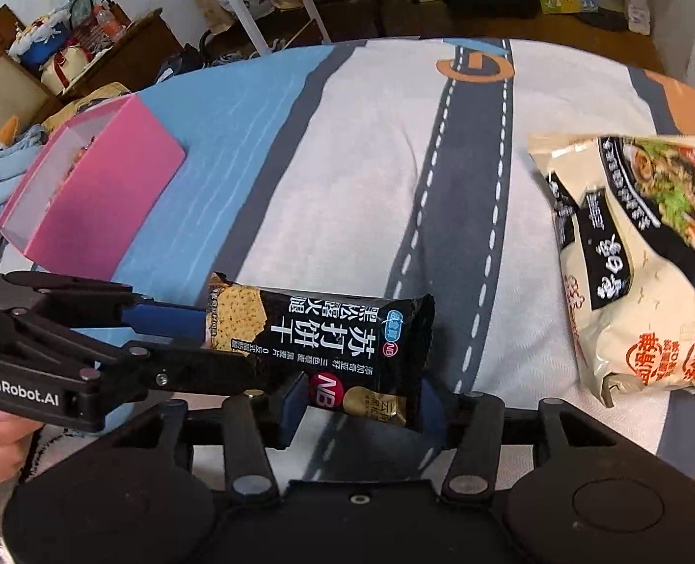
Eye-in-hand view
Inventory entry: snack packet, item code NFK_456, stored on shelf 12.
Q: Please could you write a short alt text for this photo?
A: A black gripper holds a dark packet of crackers above a road-patterned bedspread, with a pink box and a cream food bag nearby.
Q: How far is the cream noodle bag located at 657,270 away from the bedspread located at 363,152?
A: The segment joining the cream noodle bag located at 657,270 and the bedspread located at 363,152 has a length of 22.0 centimetres.
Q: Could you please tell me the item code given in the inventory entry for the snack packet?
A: The item code given for the snack packet is NFK_456.
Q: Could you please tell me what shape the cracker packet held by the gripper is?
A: The cracker packet is roughly rectangular.
Q: At what distance from the camera does the pink open box located at 93,202 appear?
A: Relative to the camera, the pink open box located at 93,202 sits at a depth of 29.9 centimetres.
Q: Point 365,433 — depth?
A: Point 365,433 sits 17.2 centimetres from the camera.
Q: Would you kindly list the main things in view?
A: In view are a black gripper, a dark cracker packet, a cream food bag, a pink open box and a patterned bedspread.
